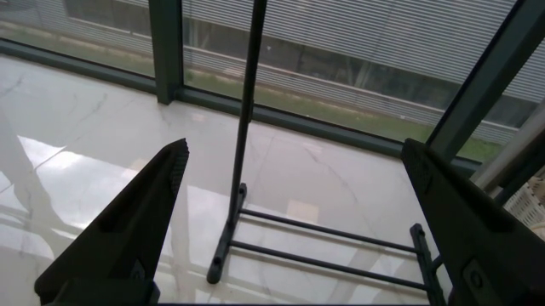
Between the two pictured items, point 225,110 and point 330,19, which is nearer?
point 330,19

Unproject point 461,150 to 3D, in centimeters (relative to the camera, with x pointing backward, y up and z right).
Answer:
(-138.4, 2.2, 98.3)

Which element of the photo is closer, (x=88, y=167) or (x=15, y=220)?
(x=15, y=220)

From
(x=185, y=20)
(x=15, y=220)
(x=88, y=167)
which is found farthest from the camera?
(x=185, y=20)

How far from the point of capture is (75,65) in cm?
153.0

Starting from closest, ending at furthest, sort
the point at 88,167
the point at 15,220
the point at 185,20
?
the point at 15,220 → the point at 88,167 → the point at 185,20

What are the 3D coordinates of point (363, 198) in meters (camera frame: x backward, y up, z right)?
(-1.186, -0.188, 0.407)

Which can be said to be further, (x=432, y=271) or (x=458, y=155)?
(x=458, y=155)

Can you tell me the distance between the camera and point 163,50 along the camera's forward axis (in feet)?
4.26

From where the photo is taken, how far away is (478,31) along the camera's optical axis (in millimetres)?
1121

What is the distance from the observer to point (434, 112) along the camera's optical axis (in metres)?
1.36

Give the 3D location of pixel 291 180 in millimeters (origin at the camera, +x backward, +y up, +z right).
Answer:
(-1199, -111, 99)

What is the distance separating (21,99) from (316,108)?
144.9 centimetres

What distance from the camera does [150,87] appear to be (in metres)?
1.50

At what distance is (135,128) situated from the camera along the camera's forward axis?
1282 millimetres

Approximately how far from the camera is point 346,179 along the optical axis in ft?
4.12

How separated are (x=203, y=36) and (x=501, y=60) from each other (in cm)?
129.6

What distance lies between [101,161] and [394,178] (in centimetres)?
129.0

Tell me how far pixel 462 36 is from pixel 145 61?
153.1 cm

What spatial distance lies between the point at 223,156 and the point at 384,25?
2.977ft

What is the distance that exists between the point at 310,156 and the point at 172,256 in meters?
0.76

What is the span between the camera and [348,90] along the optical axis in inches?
54.23

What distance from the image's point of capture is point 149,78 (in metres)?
1.52
